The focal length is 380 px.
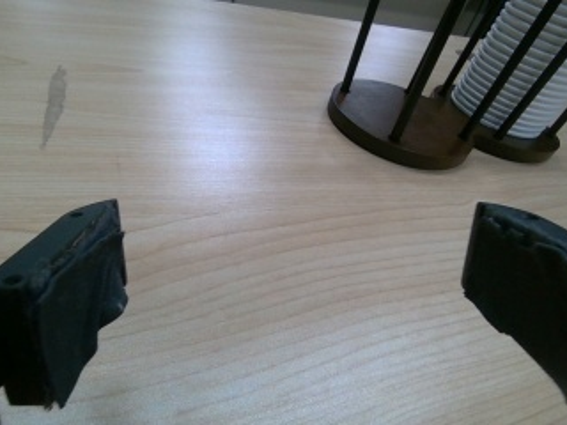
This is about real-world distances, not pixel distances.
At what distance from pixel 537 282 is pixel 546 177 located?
26.6 cm

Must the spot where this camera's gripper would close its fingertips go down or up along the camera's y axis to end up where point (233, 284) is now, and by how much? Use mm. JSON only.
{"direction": "down", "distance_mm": 22}

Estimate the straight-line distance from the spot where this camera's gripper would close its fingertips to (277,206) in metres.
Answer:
0.08

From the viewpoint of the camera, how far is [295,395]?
0.408ft

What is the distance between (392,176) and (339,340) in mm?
128

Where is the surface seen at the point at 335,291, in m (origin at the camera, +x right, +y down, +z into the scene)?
(0.021, 0.033, 0.161)

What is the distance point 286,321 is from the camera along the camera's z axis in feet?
0.47

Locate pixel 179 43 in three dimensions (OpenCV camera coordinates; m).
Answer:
(-0.086, -0.141, 0.311)

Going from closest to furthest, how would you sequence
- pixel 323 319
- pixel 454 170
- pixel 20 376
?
pixel 20 376
pixel 323 319
pixel 454 170

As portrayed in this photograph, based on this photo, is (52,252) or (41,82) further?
(41,82)

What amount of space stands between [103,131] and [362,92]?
0.19 metres

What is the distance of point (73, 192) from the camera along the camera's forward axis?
0.530ft

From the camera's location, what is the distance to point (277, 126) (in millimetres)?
250

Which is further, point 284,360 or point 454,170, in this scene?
point 454,170

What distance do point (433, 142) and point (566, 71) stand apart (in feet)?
0.34

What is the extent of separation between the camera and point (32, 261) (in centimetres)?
6.0

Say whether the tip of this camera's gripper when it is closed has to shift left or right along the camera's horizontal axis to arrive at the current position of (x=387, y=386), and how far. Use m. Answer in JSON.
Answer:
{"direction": "right", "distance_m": 0.034}

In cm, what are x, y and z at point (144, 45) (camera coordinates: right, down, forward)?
(-10.9, -13.2, 29.2)

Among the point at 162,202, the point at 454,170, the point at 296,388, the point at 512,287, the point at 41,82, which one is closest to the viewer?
the point at 512,287

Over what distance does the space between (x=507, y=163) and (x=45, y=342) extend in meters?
0.32

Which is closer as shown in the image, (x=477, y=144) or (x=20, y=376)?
(x=20, y=376)

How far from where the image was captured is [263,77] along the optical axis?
0.995 ft

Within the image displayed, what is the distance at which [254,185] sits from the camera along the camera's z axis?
0.653 feet

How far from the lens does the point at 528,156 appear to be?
0.30m

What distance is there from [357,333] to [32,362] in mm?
116

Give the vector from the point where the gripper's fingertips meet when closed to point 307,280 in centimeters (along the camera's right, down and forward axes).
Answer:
(0.8, 2.2, 4.8)

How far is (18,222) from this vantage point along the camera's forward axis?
0.467ft
